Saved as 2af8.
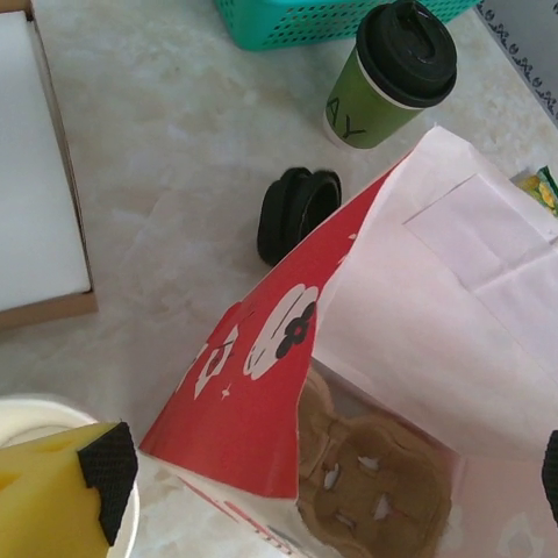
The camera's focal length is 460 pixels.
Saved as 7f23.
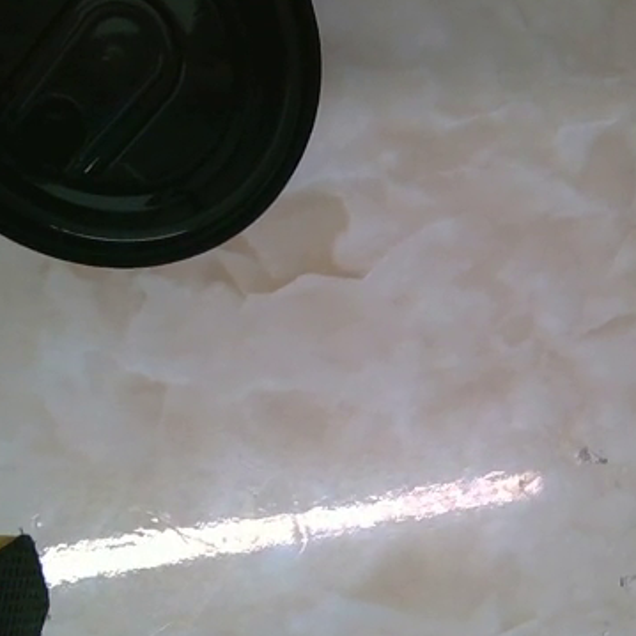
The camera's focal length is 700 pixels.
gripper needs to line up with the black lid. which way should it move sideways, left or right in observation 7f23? left
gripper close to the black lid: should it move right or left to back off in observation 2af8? left
